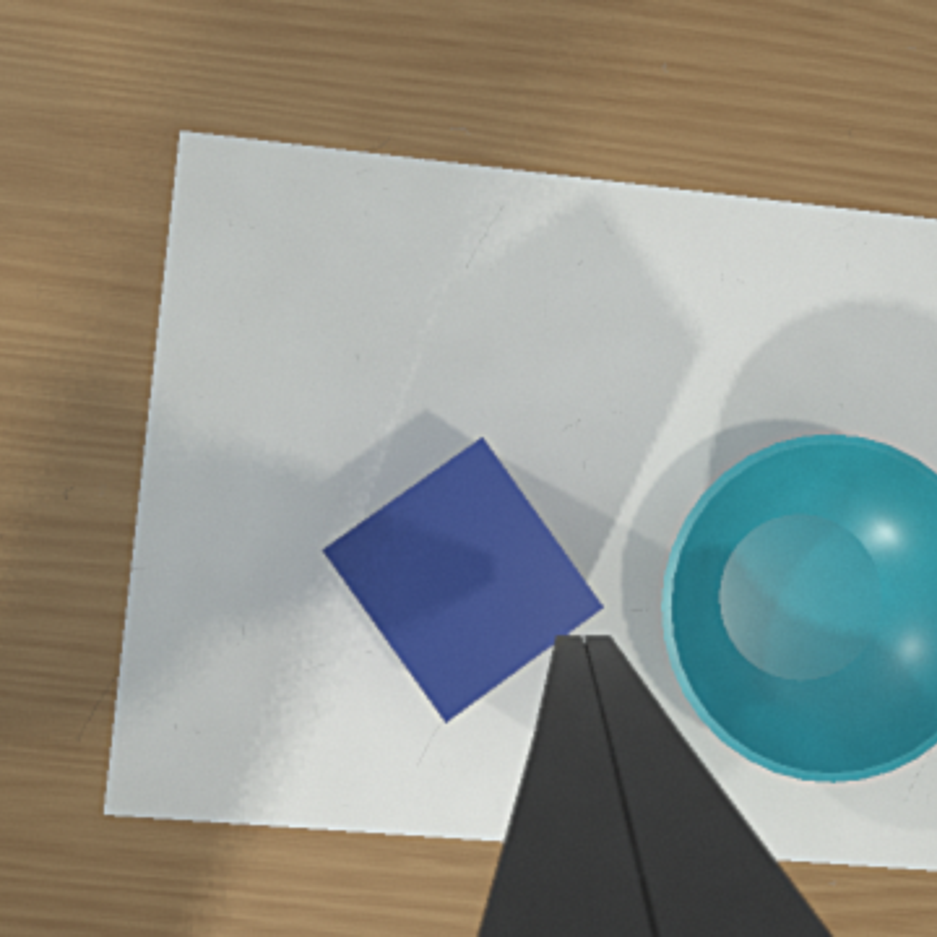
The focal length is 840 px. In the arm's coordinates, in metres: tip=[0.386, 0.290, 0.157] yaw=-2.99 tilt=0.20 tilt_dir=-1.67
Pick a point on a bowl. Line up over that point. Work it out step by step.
Bowl: pixel (831, 607)
Spot straight below the gripper: (558, 607)
Gap right in the picture ≈ 0.100 m
Gap up in the picture ≈ -0.006 m
Picture right, in the arm's axes = (cos(yaw), sin(yaw)) = (cos(-2.99), sin(-2.99)) = (-0.989, -0.151)
Picture up, in the arm's axes = (-sin(yaw), cos(yaw)) = (0.151, -0.989)
Move = gap right · picture right + gap up · picture up = 0.100 · (-0.989, -0.151) + (-0.006) · (0.151, -0.989) = (-0.100, -0.009) m
New position = tip + move = (0.386, 0.290) + (-0.100, -0.009) = (0.286, 0.281) m
Length of the move = √((-0.100)² + (-0.009)²) = 0.100 m
Lined up to begin with (within 0.02 m)? 0.100 ≥ 0.02, so no
